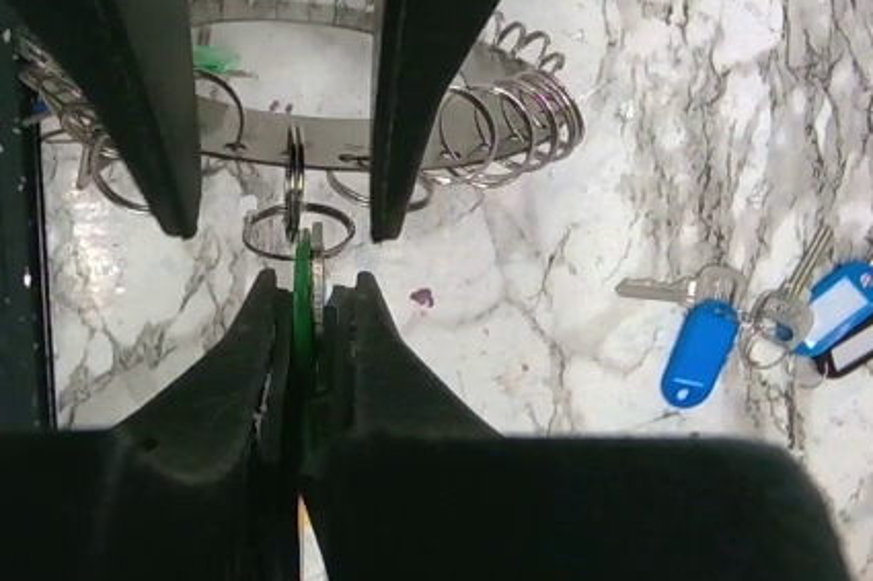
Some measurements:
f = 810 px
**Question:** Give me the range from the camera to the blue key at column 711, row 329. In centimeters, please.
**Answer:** 32.5

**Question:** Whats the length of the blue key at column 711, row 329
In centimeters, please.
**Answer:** 4.9

